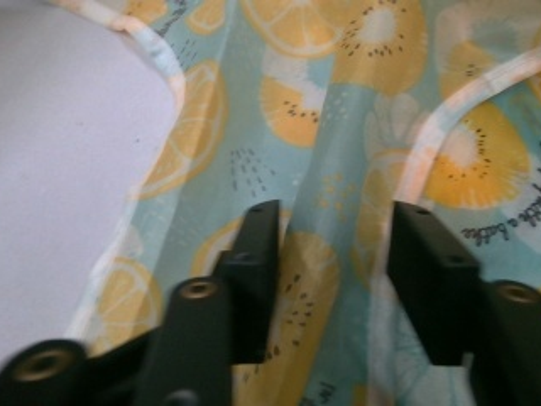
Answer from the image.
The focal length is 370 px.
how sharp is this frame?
Soft, a bit blurry

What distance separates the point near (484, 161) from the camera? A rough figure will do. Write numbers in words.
five inches

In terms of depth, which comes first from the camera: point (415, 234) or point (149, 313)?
point (415, 234)

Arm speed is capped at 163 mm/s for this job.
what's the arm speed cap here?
The arm speed is capped at 163 mm/s.

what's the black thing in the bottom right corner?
A gripper finger

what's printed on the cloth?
It has yellow citrus slices and kiwi-like cut fruit with dark seeds on a blue-green background.

